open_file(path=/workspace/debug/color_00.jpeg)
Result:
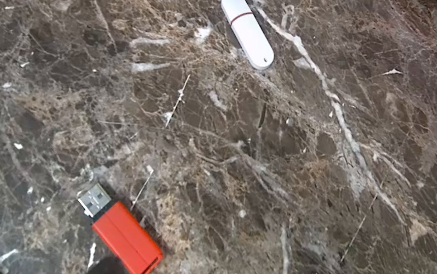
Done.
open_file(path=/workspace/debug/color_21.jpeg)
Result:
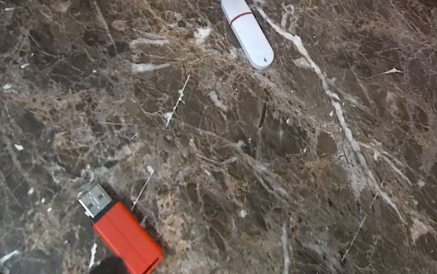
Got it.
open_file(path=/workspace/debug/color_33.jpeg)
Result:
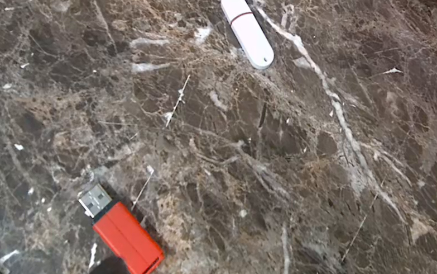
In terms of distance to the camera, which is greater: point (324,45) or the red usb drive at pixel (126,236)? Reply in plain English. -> I'd go with point (324,45).
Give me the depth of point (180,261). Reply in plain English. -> Close to 9.4 inches.
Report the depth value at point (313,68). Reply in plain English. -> The camera is 10.6 inches from point (313,68).
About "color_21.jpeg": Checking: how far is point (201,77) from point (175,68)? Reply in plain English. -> About 0.7 inches.
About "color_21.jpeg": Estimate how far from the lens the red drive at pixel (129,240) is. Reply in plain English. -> Somewhere near 9.1 inches.
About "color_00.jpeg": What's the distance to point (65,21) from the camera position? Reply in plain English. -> Its depth is about 10.1 inches.
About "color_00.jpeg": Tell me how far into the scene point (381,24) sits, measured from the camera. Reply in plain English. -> Around 11.2 inches.
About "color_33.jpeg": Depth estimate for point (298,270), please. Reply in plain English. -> That's 9.6 inches.
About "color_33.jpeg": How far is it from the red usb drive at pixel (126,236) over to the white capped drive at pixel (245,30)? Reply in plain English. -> 5.4 inches
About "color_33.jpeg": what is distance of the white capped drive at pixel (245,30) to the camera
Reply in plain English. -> The depth is 10.3 inches.
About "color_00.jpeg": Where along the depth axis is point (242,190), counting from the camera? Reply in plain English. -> About 9.8 inches.
